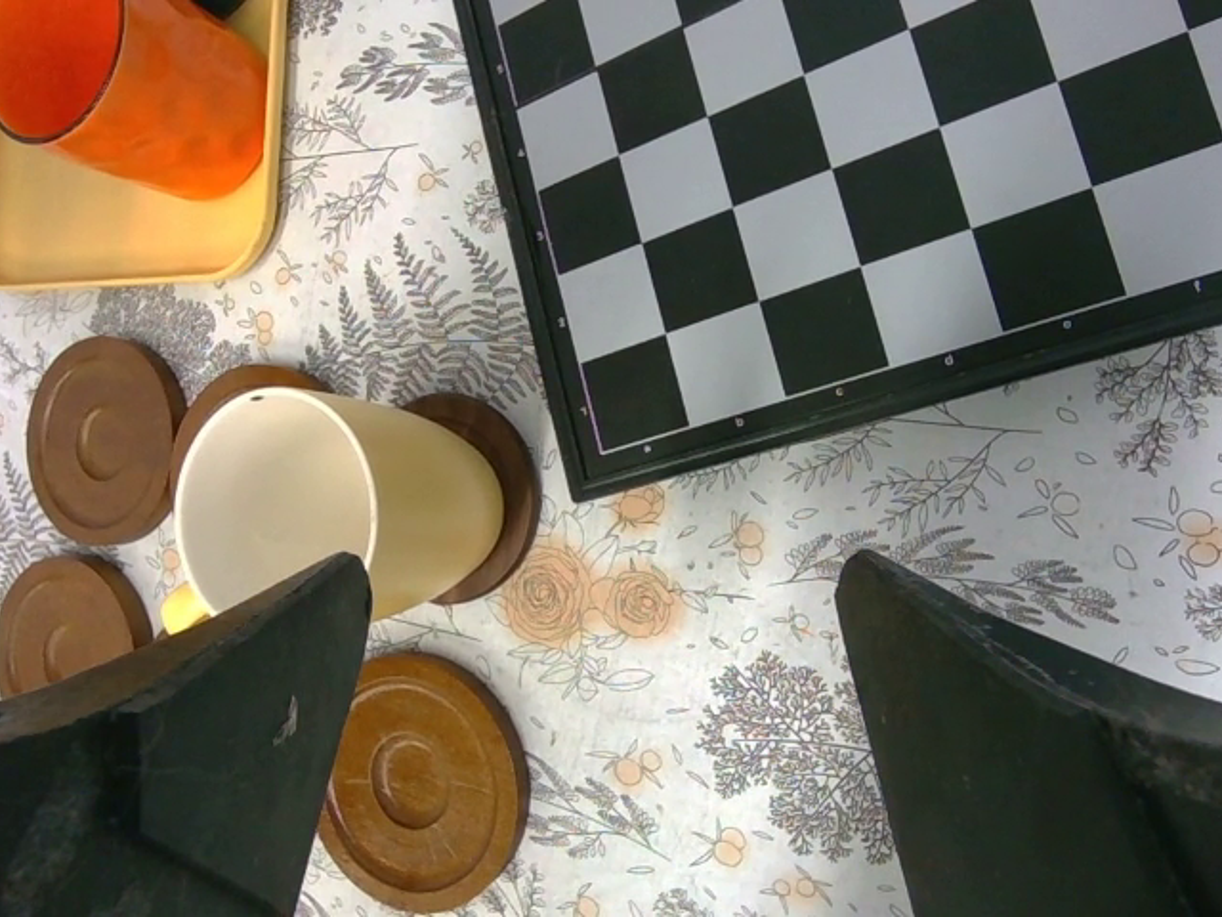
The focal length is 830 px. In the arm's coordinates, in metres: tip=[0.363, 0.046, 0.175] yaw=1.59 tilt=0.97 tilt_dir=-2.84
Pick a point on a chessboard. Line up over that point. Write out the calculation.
Chessboard: at (871, 205)
Spot straight below the gripper: (780, 535)
Gap right in the image ≈ 0.036 m
Gap up in the image ≈ 0.111 m
Image right, in the arm's axes = (cos(yaw), sin(yaw)) = (cos(1.59), sin(1.59)) = (-0.019, 1.000)
Image up, in the arm's axes = (-sin(yaw), cos(yaw)) = (-1.000, -0.019)
Move = gap right × image right + gap up × image up = 0.036 × (-0.019, 1.000) + 0.111 × (-1.000, -0.019) = (-0.112, 0.034) m
Target = tip + move = (0.363, 0.046) + (-0.112, 0.034) = (0.251, 0.080) m
Distance to move = √((-0.112)² + 0.034²) = 0.117 m
Already lined up (within 0.02 m)? 0.117 ≥ 0.02, so no
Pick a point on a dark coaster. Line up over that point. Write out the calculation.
Dark coaster: at (107, 402)
Spot straight below the gripper: (780, 535)
Gap right in the image ≈ -0.346 m
Gap up in the image ≈ 0.066 m
Image right, in the arm's axes = (cos(yaw), sin(yaw)) = (cos(1.59), sin(1.59)) = (-0.019, 1.000)
Image up, in the arm's axes = (-sin(yaw), cos(yaw)) = (-1.000, -0.019)
Move = gap right × image right + gap up × image up = -0.346 × (-0.019, 1.000) + 0.066 × (-1.000, -0.019) = (-0.059, -0.347) m
Target = tip + move = (0.363, 0.046) + (-0.059, -0.347) = (0.304, -0.301) m
Distance to move = √((-0.059)² + (-0.347)²) = 0.352 m
Already lined up (within 0.02 m)? 0.352 ≥ 0.02, so no
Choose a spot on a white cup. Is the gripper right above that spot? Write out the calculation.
White cup: at (321, 476)
Spot straight below the gripper: (780, 535)
Gap right in the image ≈ -0.159 m
Gap up in the image ≈ 0.022 m
Image right, in the arm's axes = (cos(yaw), sin(yaw)) = (cos(1.59), sin(1.59)) = (-0.019, 1.000)
Image up, in the arm's axes = (-sin(yaw), cos(yaw)) = (-1.000, -0.019)
Move = gap right × image right + gap up × image up = -0.159 × (-0.019, 1.000) + 0.022 × (-1.000, -0.019) = (-0.019, -0.159) m
Target = tip + move = (0.363, 0.046) + (-0.019, -0.159) = (0.344, -0.113) m
Distance to move = √((-0.019)² + (-0.159)²) = 0.160 m
Lined up (within 0.02 m)? 0.160 ≥ 0.02, so no
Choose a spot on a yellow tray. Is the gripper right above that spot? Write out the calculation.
Yellow tray: at (67, 228)
Spot straight below the gripper: (780, 535)
Gap right in the image ≈ -0.385 m
Gap up in the image ≈ 0.163 m
Image right, in the arm's axes = (cos(yaw), sin(yaw)) = (cos(1.59), sin(1.59)) = (-0.019, 1.000)
Image up, in the arm's axes = (-sin(yaw), cos(yaw)) = (-1.000, -0.019)
Move = gap right × image right + gap up × image up = -0.385 × (-0.019, 1.000) + 0.163 × (-1.000, -0.019) = (-0.156, -0.388) m
Target = tip + move = (0.363, 0.046) + (-0.156, -0.388) = (0.207, -0.342) m
Distance to move = √((-0.156)² + (-0.388)²) = 0.418 m
Lined up (within 0.02 m)? 0.418 ≥ 0.02, so no
